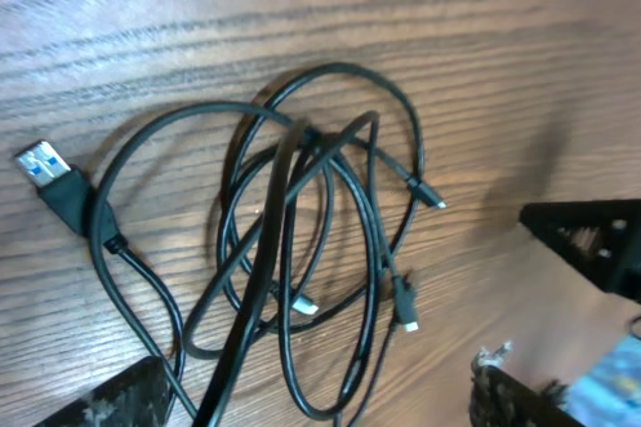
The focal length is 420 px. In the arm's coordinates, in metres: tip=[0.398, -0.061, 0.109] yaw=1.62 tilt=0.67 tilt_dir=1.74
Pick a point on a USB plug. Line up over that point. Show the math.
USB plug: pixel (47, 168)
Spot straight below the gripper: (156, 229)
Offset right in the picture ≈ -0.034 m
Offset up in the picture ≈ 0.033 m
Picture right, in the arm's axes = (cos(yaw), sin(yaw)) = (cos(1.62), sin(1.62)) = (-0.049, 0.999)
Picture up, in the arm's axes = (-sin(yaw), cos(yaw)) = (-0.999, -0.049)
Move = offset right × picture right + offset up × picture up = -0.034 × (-0.049, 0.999) + 0.033 × (-0.999, -0.049) = (-0.031, -0.036) m
New position = tip + move = (0.398, -0.061) + (-0.031, -0.036) = (0.367, -0.097) m
Distance to move = √((-0.031)² + (-0.036)²) = 0.048 m
Already lined up (within 0.02 m)? 0.048 ≥ 0.02, so no
